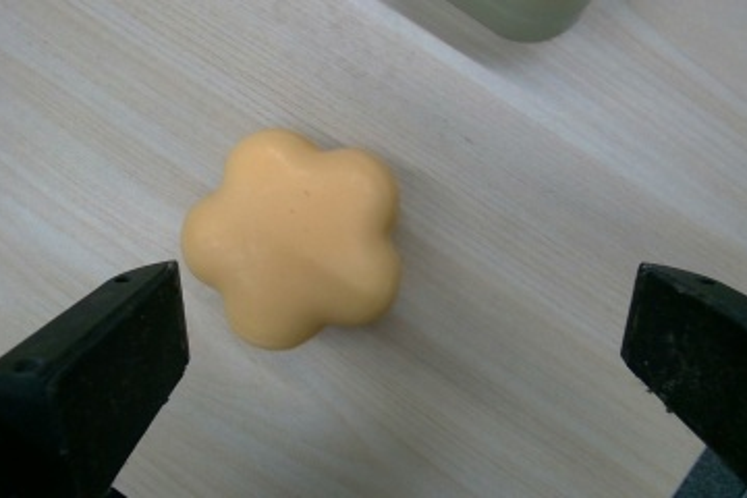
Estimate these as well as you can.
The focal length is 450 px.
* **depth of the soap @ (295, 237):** 0.127 m.
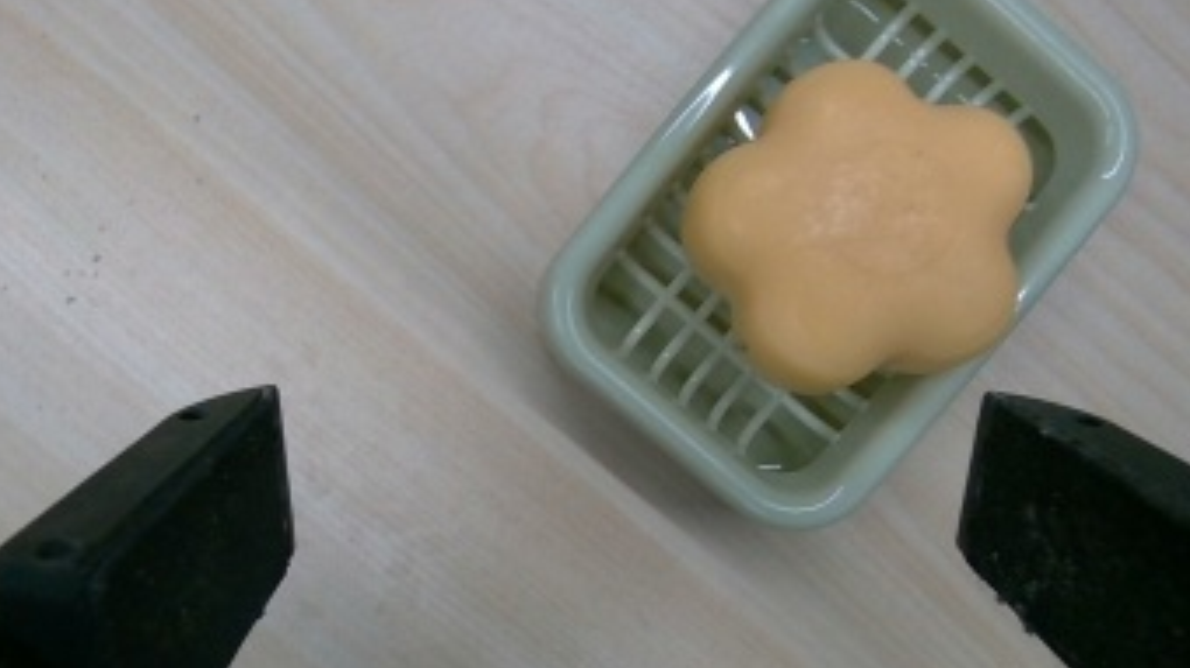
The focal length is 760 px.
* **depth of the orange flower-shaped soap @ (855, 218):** 0.141 m.
